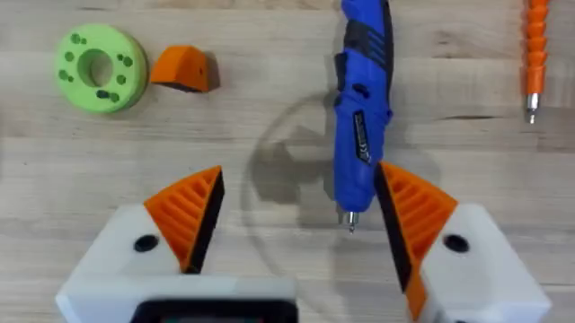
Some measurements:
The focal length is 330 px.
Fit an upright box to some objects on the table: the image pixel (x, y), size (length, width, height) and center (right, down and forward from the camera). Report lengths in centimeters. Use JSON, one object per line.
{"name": "orange plastic part", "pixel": [184, 68], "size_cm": [3.9, 2.4, 8.9], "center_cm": [-9.3, -8.4, 30.3]}
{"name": "green plastic ring", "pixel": [78, 49], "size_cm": [9.0, 8.6, 2.2], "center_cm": [-19.0, -9.5, 34.3]}

